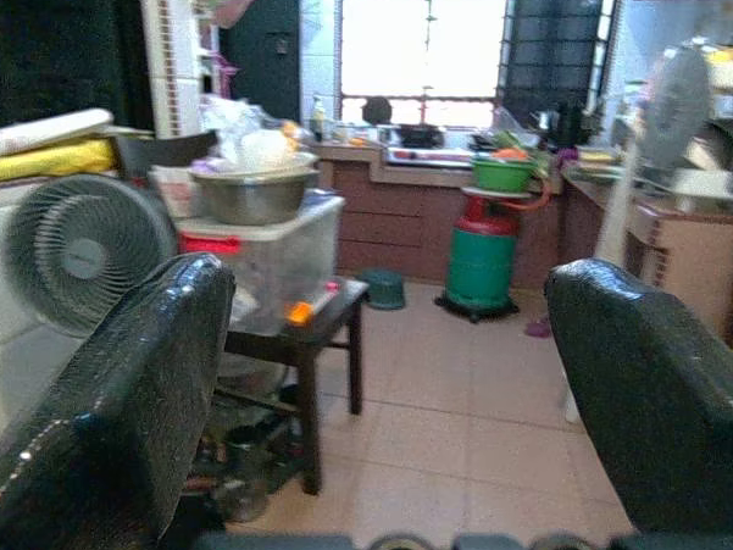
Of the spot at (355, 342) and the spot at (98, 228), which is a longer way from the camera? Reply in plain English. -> The spot at (355, 342) is the more distant one.
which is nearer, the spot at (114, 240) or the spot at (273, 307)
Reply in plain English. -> The spot at (114, 240).
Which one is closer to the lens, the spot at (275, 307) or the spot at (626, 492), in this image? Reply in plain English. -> The closer one is the spot at (626, 492).
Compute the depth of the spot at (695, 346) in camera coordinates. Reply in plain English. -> It's 66 millimeters away.
